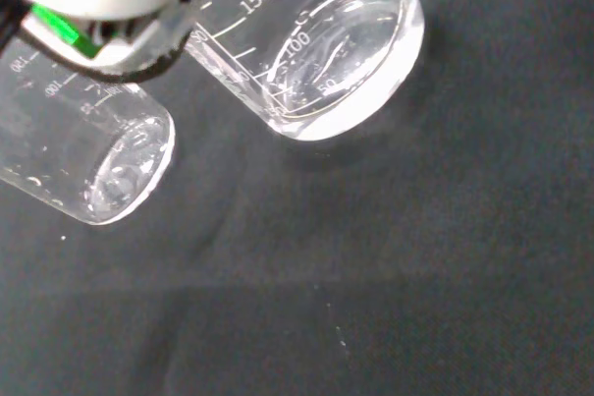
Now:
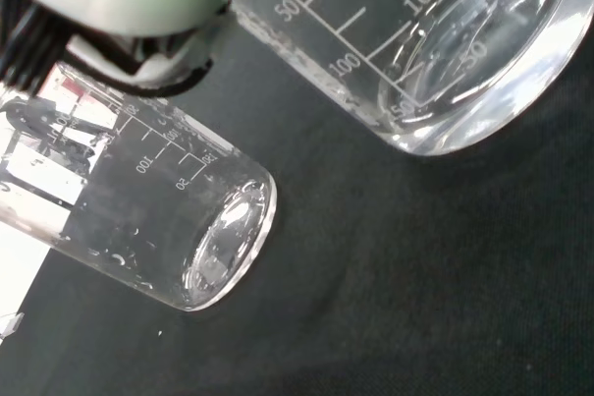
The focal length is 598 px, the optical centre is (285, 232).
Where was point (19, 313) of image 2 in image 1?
out of view
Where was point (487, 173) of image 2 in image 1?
[330, 165]
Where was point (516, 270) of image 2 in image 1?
[335, 241]
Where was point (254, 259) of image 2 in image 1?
[153, 190]
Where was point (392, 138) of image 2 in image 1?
[269, 123]
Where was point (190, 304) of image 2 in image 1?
[94, 219]
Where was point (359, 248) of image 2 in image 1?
[237, 200]
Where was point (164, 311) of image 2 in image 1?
[67, 219]
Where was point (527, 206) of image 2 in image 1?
[349, 197]
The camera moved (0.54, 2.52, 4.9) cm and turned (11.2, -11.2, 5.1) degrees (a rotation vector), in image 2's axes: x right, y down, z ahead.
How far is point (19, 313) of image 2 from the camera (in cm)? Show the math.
In image 1: out of view, so can't triangulate
Depth ≈ 50.2 cm
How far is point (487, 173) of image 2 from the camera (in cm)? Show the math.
In image 1: (330, 165)
Lens distortion: small
With the camera's turn undone = (330, 165) rotated by (-11.2, 11.2, -5.1) degrees = (450, 273)
Parallax in y = 273 - 173 = 100 px
Pixels from centre = 273 - 232 = 41 px
Depth = (focal length × move down - pixels from centre × move ahead) / parallax = (598 × 2.52 - 41 × 4.9) / 100 = (1506.96 - 200.9) / 100 = 1306.06 / 100 = 13.1 cm
